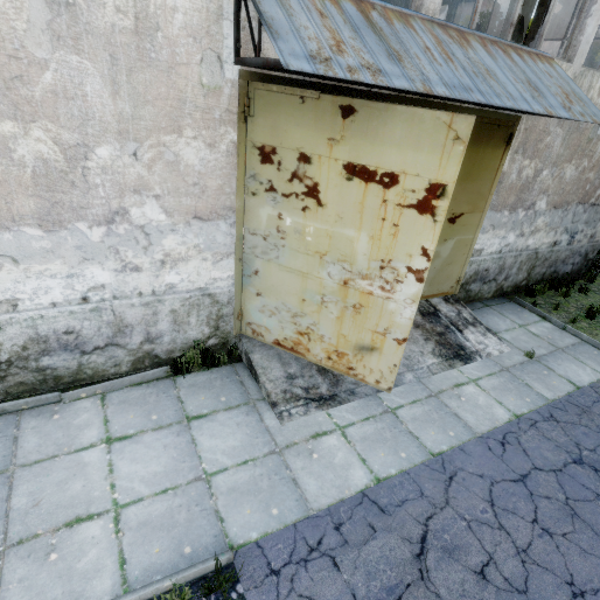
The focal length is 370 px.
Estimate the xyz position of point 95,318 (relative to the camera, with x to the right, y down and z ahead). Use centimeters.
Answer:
(-290, 27, 545)

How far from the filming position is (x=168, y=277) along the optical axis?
566 centimetres

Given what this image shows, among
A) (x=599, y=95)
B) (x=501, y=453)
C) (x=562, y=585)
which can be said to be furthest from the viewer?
(x=599, y=95)

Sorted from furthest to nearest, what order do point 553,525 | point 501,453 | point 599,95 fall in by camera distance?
point 599,95, point 501,453, point 553,525

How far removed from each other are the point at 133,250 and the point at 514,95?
18.7 feet

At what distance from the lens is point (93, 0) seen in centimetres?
396

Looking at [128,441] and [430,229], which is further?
[128,441]

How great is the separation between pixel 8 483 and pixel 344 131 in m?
5.66

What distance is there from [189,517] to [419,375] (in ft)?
14.7

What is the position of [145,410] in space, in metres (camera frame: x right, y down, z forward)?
(-2.24, 1.62, 5.50)

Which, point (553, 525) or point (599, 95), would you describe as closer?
point (553, 525)

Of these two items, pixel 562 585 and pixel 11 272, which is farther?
pixel 11 272

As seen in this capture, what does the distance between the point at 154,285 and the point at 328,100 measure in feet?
11.3

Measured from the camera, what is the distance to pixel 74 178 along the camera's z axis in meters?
4.57

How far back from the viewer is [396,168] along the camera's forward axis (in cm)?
441

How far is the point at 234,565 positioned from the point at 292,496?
3.23 ft

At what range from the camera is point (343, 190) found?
15.8ft

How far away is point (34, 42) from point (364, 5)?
376 centimetres

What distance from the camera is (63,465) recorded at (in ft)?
15.2

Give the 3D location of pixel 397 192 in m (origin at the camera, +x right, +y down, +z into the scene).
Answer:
(1.18, -1.29, 4.50)

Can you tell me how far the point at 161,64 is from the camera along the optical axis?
4435mm

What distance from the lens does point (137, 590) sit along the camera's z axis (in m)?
3.42

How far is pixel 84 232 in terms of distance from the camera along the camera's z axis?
192 inches
